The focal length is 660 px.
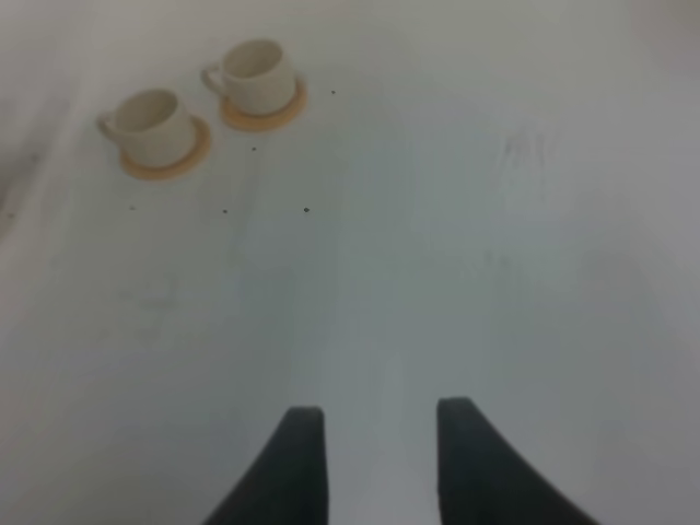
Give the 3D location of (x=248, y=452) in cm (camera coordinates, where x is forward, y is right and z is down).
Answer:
(38.1, -5.7, 10.7)

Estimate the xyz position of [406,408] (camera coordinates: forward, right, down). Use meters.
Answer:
(0.380, 0.034, 0.082)

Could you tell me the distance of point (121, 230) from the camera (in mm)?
518

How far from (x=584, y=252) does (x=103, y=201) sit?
37.3 centimetres

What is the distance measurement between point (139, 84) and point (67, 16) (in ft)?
0.611

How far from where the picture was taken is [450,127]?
0.527 meters

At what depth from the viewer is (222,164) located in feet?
1.796

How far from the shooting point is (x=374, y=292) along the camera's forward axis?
0.436 meters

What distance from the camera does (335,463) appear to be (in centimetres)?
36.7

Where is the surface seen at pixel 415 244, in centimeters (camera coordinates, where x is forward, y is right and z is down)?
(45.6, 4.7, -1.5)

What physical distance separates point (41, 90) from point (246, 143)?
25.3cm

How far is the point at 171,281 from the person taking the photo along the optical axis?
18.72 inches

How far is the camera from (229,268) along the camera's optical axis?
0.473 m

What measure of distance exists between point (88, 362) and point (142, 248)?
98 mm

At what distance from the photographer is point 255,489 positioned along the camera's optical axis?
8.9 cm

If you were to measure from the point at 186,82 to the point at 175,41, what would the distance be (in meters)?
0.079

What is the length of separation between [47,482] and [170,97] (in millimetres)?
305

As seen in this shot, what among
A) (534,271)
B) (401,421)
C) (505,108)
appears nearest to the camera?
(401,421)

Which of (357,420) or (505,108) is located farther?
(505,108)

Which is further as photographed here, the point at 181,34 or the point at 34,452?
the point at 181,34

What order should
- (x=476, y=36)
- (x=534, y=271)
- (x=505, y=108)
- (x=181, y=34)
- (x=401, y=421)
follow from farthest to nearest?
(x=181, y=34), (x=476, y=36), (x=505, y=108), (x=534, y=271), (x=401, y=421)

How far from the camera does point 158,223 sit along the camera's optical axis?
51.5 centimetres

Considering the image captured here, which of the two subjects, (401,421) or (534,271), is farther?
(534,271)
